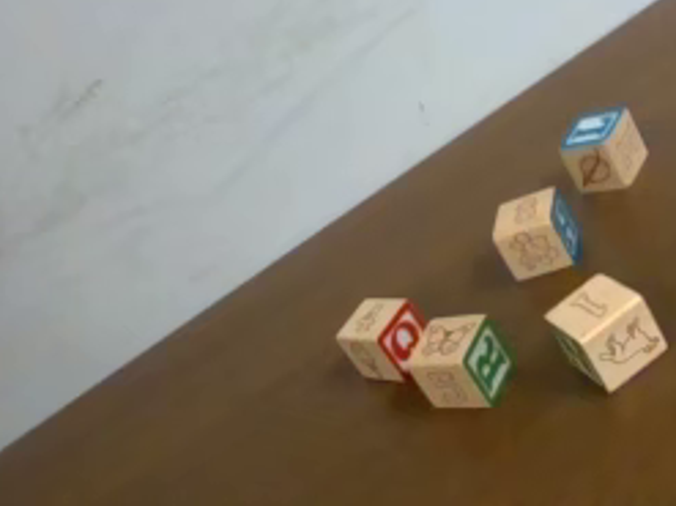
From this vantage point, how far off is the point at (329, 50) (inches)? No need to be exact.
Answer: The point at (329, 50) sits about 24 inches away.
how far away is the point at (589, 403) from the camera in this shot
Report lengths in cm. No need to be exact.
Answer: Somewhere near 35 centimetres.
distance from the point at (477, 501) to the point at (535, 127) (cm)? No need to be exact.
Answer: approx 31 centimetres
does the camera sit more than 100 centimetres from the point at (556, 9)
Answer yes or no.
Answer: No.
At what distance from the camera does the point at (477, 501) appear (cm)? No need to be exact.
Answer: 35 centimetres or so.
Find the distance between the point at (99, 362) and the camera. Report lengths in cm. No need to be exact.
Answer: The point at (99, 362) sits about 64 centimetres away.
